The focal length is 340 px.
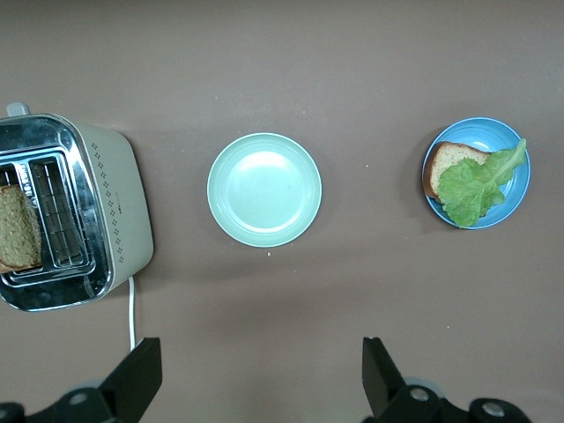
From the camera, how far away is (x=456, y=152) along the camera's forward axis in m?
0.587

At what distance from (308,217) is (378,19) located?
14.36 inches

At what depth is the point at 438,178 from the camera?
1.911ft

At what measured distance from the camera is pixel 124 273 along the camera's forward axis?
48.8 centimetres

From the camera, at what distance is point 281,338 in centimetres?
65.0

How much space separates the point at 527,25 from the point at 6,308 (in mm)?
1067

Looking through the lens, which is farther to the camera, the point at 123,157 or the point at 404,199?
the point at 404,199

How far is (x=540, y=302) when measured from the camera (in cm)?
66.3

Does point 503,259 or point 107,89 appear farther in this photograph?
point 503,259

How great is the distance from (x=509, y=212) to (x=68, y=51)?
0.825 metres

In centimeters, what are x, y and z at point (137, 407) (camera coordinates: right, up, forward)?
(-5.5, -7.2, 12.6)

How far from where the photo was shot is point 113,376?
116 millimetres

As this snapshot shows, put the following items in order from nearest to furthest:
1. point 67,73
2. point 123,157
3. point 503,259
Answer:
point 123,157 → point 67,73 → point 503,259

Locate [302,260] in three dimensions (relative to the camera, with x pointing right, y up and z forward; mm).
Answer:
(33, -84, 634)

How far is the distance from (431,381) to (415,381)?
3.5 cm

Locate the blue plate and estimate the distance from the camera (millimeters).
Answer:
(514,200), 618 millimeters

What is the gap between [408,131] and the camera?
0.615 metres

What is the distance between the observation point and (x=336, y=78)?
1.964 ft
